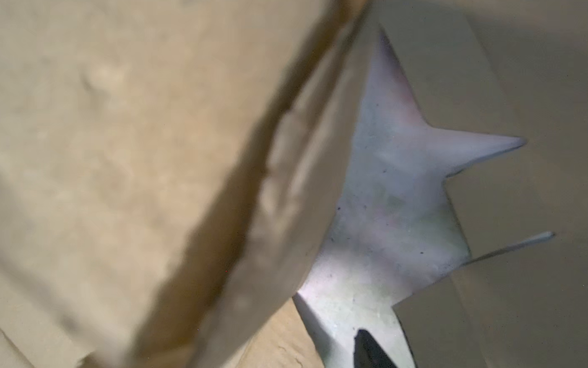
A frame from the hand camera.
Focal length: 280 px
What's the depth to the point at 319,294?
180 millimetres
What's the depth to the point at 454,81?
182 millimetres
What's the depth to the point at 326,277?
181 millimetres
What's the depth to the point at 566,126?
171 millimetres
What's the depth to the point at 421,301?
168 millimetres
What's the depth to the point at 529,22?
181 millimetres
